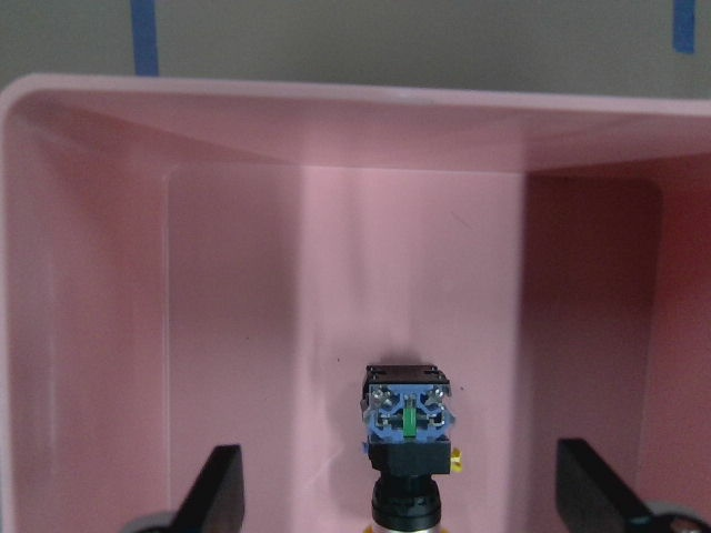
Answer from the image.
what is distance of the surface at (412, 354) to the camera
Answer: About 23.2 cm from the camera.
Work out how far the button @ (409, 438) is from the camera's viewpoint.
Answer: 20.4 cm from the camera.
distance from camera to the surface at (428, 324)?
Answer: About 23.1 cm from the camera.
